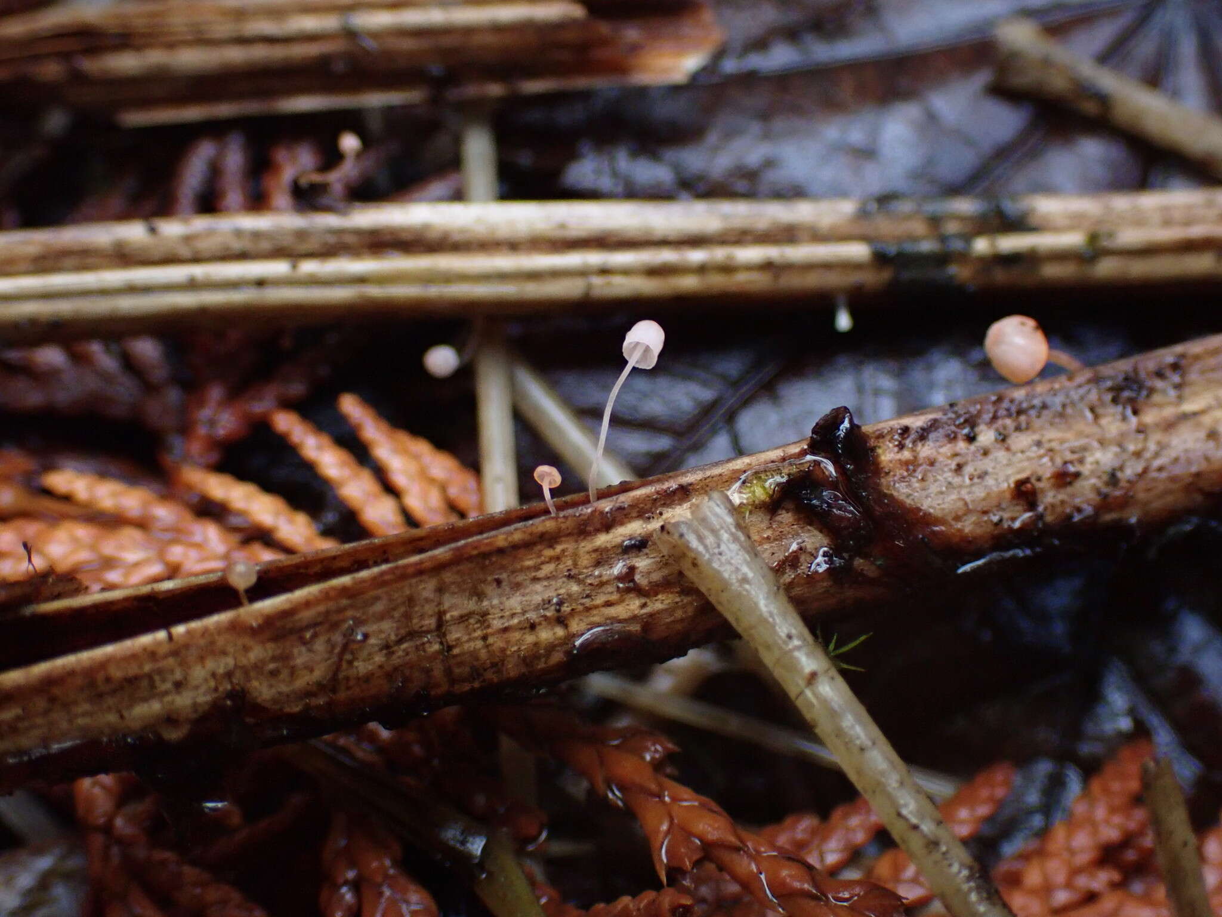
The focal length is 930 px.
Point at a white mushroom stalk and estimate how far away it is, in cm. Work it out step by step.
Position in the image: (637, 356)
Endpoints: (591, 500), (651, 322)
Apparent span = sqrt((651 - 591)^2 + (500 - 322)^2) = 188 px
Physical span: about 1.0 cm
Depth = focal length * physical span / apparent span = 930 * 1.0 / 188 = 4.9 cm
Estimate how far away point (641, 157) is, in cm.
7.6
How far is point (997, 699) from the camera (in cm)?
6.8
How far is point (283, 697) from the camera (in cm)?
4.9
